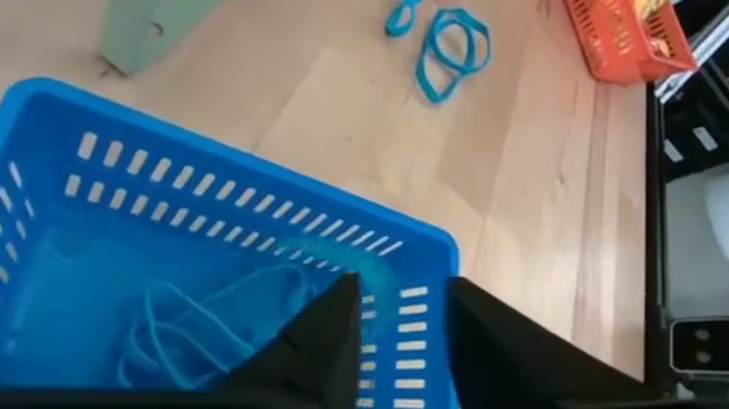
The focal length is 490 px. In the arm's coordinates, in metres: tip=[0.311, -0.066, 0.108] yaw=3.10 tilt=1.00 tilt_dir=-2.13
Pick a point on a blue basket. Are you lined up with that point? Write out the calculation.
Blue basket: at (104, 192)
Where the gripper would land if it went straight down: (210, 364)
Offset right in the image ≈ -0.052 m
Offset up in the image ≈ 0.049 m
Image right, in the arm's axes = (cos(yaw), sin(yaw)) = (cos(3.10), sin(3.10)) = (-0.999, 0.042)
Image up, in the arm's axes = (-sin(yaw), cos(yaw)) = (-0.042, -0.999)
Move = offset right × image right + offset up × image up = -0.052 × (-0.999, 0.042) + 0.049 × (-0.042, -0.999) = (0.050, -0.051) m
Target = tip + move = (0.311, -0.066) + (0.050, -0.051) = (0.361, -0.117) m
Distance to move = √(0.050² + (-0.051)²) = 0.071 m
Lined up (within 0.02 m)? 0.071 ≥ 0.02, so no
